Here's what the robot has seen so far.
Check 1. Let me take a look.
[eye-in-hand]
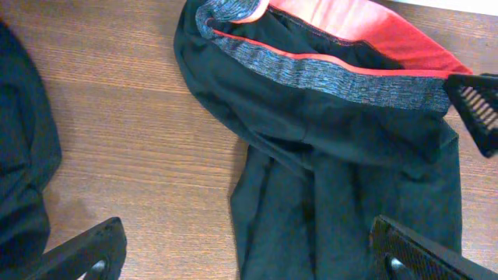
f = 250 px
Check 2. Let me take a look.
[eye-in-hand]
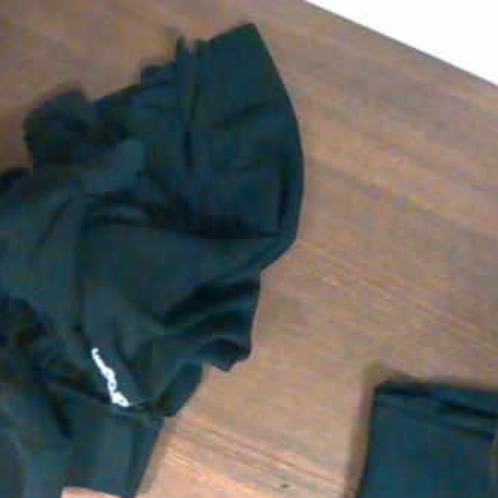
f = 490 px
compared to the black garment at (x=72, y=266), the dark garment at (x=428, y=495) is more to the right in this shot.
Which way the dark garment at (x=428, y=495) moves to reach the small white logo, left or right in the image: left.
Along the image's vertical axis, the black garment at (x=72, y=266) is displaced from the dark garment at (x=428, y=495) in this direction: up.
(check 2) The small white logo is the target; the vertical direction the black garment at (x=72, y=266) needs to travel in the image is down.
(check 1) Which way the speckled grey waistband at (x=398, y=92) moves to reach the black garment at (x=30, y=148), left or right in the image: left.
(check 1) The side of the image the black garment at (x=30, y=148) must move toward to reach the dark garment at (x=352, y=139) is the right.
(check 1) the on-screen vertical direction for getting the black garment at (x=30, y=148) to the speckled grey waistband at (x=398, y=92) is up
